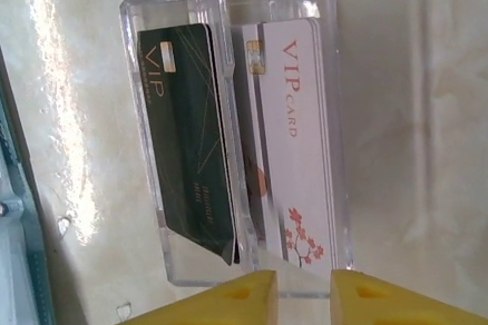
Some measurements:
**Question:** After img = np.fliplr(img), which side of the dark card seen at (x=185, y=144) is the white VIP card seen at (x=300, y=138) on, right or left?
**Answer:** Left

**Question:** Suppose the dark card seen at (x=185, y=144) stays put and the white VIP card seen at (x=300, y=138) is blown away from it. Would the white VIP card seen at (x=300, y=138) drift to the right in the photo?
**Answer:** Yes

